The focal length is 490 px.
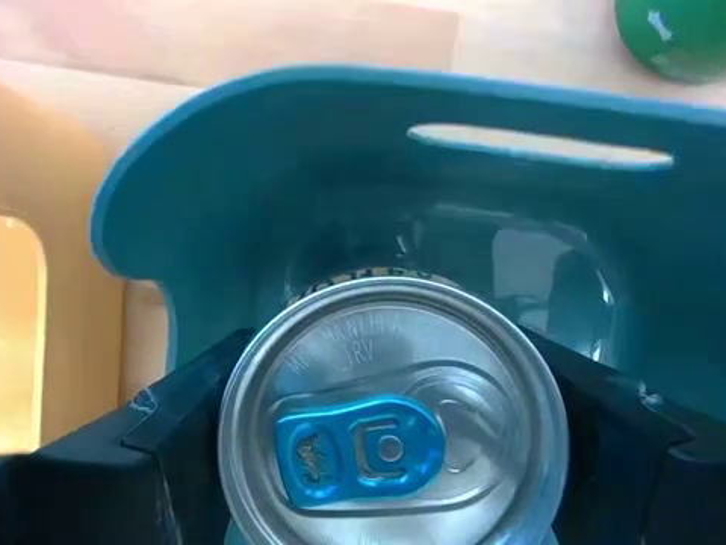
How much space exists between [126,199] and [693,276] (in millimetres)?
161

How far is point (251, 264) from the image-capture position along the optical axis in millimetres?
171

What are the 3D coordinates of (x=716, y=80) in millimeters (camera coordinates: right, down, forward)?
(132, -71, 187)

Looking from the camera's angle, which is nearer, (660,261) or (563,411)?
(563,411)

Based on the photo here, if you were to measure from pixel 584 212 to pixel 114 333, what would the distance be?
0.18 m

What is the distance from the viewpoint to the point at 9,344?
21.6 centimetres

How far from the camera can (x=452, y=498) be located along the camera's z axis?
7.9cm

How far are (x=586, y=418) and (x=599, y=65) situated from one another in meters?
0.17

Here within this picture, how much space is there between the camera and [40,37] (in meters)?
0.20

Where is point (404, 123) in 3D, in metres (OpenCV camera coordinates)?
(0.009, -0.033, 0.109)

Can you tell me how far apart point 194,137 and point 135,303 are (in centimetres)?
14.5

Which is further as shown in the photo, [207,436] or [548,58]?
[548,58]

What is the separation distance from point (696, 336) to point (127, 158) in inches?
6.85

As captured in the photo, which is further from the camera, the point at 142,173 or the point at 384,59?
the point at 384,59

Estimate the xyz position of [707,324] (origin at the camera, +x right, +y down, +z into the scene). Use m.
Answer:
(0.108, 0.016, 0.159)

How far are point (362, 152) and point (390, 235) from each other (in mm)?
60

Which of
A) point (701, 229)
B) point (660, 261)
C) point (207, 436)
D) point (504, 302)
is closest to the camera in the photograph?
point (207, 436)

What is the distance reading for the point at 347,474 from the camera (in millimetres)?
77

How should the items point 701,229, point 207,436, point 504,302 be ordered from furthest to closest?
point 504,302 → point 701,229 → point 207,436

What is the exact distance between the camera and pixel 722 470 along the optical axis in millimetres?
54

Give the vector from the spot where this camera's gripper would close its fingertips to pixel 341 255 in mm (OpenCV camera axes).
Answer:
(-14, -24, 78)

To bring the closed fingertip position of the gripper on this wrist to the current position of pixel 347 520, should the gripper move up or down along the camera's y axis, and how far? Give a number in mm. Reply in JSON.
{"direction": "down", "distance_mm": 23}

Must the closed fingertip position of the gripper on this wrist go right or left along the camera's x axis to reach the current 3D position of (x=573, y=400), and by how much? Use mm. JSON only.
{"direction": "right", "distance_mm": 28}

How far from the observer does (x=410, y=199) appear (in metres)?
0.17

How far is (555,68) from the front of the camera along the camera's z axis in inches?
7.81

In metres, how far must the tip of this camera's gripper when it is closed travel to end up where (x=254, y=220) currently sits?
0.07

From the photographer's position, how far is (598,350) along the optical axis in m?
0.20
